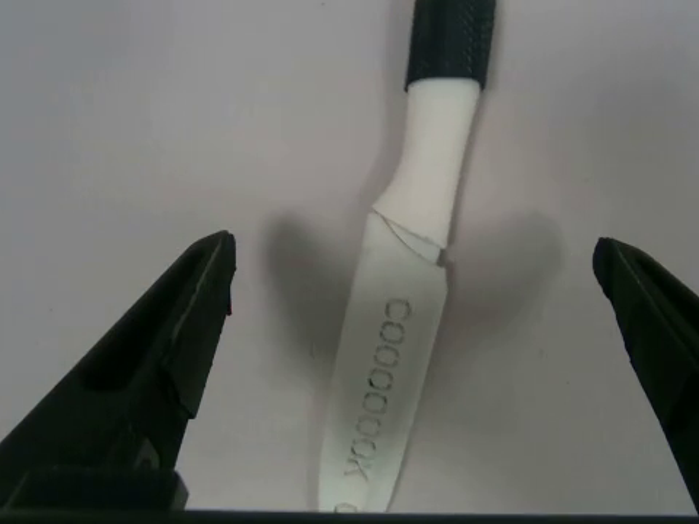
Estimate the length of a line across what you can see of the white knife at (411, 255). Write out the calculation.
True span ≈ 2.7 cm
Edge pixels: (362, 245), (439, 262)
Span in pixels = sqrt((439 - 362)^2 + (262 - 245)^2) = 79 px
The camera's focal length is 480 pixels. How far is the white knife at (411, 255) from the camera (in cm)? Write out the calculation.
Distance from the camera = focal length * true span / span in pixels = 480 * 2.7 / 79 = 16.4 cm
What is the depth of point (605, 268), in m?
0.126
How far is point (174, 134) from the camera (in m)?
0.169
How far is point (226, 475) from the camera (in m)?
0.167
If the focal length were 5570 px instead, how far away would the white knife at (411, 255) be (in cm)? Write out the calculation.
Distance from the camera = focal length * true span / span in pixels = 5570 * 2.7 / 79 = 190.4 cm
